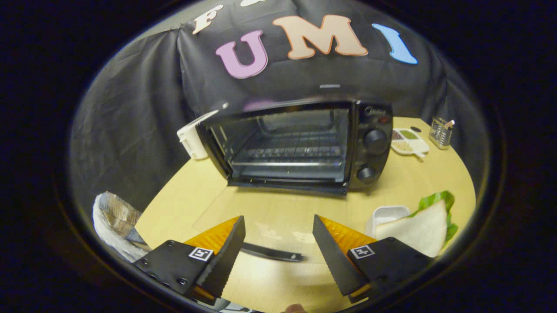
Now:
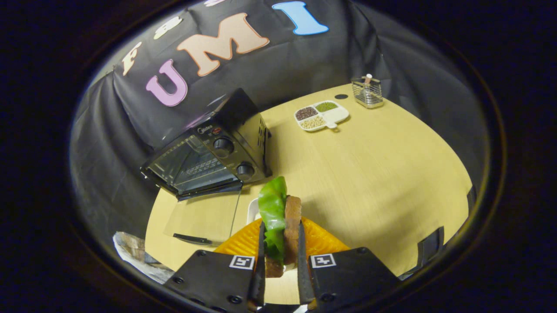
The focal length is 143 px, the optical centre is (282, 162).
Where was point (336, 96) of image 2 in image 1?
[411, 127]
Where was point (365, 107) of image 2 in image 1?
[437, 146]
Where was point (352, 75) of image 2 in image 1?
[423, 111]
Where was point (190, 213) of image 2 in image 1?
[241, 206]
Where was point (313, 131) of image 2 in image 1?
[403, 154]
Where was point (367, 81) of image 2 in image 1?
[447, 125]
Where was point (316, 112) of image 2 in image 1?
[401, 137]
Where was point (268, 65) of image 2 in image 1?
[362, 75]
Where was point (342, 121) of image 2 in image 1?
[423, 152]
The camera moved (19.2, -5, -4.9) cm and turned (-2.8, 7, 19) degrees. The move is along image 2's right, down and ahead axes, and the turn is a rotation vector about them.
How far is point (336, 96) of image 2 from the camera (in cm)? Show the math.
Match in image 1: (411, 127)
Lens distortion: too large to triangulate
Depth ≈ 47.7 cm
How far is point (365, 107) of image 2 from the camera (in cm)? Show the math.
Match in image 1: (437, 146)
Lens distortion: too large to triangulate
Depth ≈ 36.1 cm
